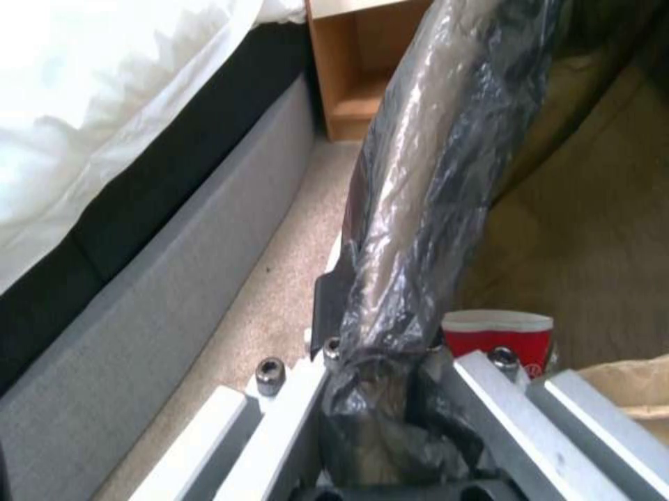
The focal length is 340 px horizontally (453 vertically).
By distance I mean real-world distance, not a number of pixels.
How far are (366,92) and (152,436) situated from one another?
0.976 m

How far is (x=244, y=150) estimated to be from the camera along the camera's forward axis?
77.3 centimetres

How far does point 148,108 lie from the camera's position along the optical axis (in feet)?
1.678

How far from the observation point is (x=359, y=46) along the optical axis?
1.283m

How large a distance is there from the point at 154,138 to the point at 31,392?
1.011 ft

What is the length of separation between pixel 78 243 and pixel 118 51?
8.23 inches

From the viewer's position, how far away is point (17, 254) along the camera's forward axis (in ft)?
1.335

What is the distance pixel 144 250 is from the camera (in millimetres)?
580

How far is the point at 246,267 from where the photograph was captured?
2.648 feet

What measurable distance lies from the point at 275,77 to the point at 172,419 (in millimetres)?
632

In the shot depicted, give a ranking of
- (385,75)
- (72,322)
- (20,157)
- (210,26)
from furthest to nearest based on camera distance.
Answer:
(385,75) > (210,26) > (72,322) > (20,157)

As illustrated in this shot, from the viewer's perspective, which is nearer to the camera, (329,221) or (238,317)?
(238,317)

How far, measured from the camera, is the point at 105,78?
1.465ft

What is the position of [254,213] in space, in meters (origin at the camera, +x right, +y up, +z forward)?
(-0.191, 0.071, 0.811)

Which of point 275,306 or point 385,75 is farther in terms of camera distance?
point 385,75

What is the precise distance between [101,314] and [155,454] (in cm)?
20.8

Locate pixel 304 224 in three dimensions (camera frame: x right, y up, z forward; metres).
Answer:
(-0.082, 0.057, 0.914)

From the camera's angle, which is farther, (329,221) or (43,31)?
(329,221)

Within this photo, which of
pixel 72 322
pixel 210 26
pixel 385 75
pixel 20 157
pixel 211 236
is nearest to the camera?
pixel 20 157

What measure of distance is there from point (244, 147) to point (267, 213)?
0.145 meters

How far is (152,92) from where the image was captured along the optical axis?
0.513 meters

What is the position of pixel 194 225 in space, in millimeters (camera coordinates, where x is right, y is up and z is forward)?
(-264, 39, 644)

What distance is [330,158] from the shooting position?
110.3cm
